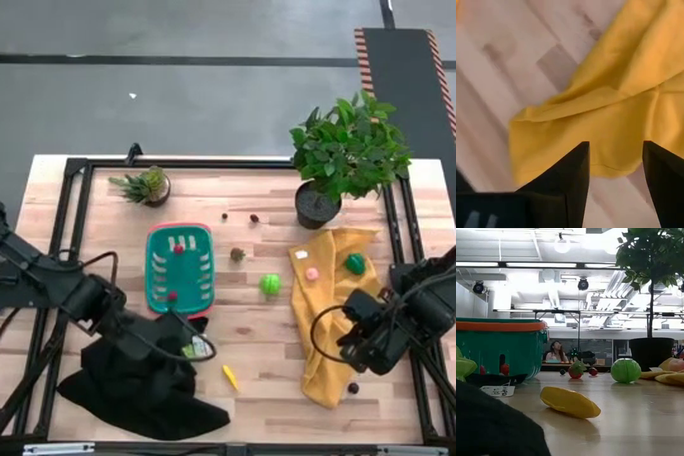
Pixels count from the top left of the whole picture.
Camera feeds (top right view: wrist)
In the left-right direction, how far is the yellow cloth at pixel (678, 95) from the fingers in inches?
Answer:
3.2 to the right
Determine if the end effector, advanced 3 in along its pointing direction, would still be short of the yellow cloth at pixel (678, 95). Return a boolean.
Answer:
true
